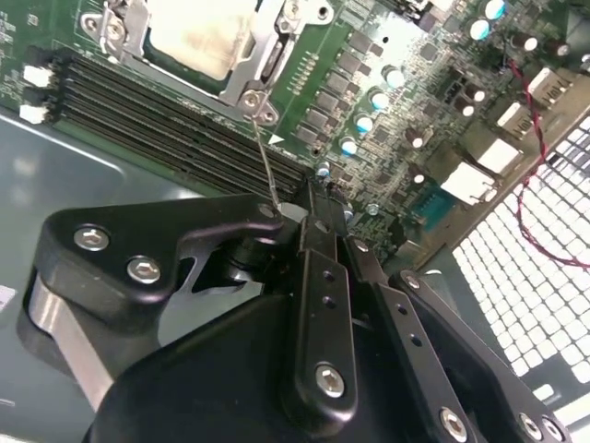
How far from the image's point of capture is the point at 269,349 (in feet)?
0.236

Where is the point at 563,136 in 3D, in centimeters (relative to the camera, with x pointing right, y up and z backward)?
(12.0, 3.7, -16.0)

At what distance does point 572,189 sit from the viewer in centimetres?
14.7

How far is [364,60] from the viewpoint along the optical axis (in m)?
0.177

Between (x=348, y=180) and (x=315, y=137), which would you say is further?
(x=348, y=180)

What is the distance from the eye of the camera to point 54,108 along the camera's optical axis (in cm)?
18.3

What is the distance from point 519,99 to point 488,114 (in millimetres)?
16

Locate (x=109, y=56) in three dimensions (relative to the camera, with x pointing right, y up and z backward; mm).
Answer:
(-90, 80, -178)

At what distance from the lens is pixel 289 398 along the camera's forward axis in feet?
0.197

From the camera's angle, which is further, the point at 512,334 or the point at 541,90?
the point at 541,90

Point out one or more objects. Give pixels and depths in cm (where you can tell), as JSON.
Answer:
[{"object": "thin wire locking lever", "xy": [265, 161]}, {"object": "cpu", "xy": [199, 37], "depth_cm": 16.7}]

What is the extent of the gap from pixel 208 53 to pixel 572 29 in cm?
16.9

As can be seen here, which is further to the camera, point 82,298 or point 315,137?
point 315,137

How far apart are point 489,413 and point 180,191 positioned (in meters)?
0.187

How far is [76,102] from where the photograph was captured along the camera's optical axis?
189mm

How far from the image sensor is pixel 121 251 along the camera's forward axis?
0.070m

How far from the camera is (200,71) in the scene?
0.574 ft

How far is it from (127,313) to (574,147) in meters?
0.181
